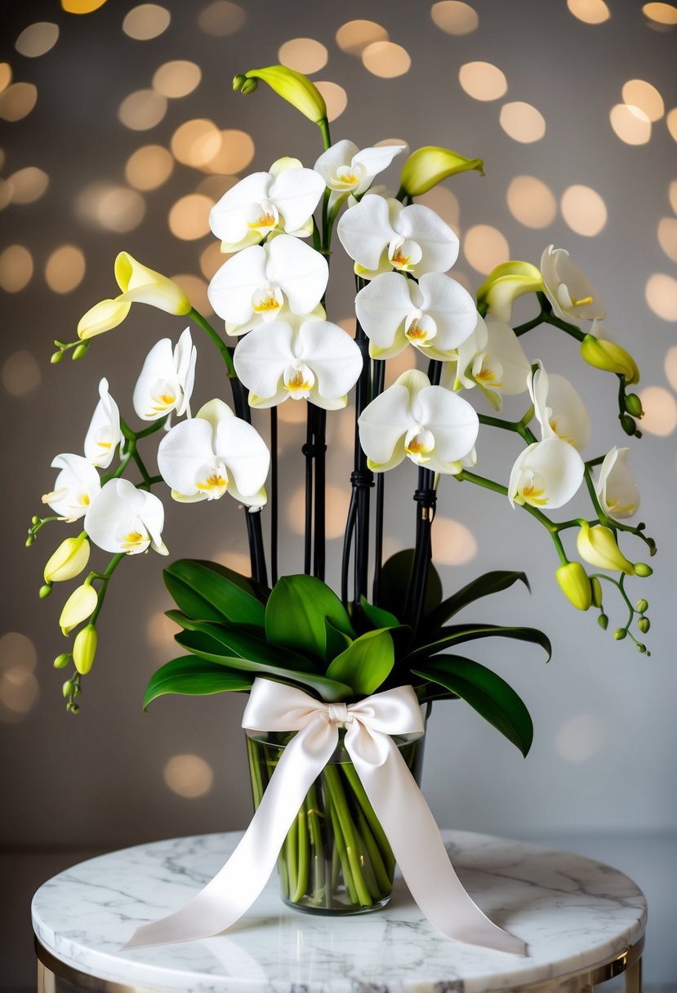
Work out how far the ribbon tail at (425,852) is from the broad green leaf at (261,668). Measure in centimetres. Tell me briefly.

They're about 18.2cm apart.

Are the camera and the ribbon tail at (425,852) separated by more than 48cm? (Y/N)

Y.

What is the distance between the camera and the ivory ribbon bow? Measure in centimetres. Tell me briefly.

Its depth is about 112.7cm.

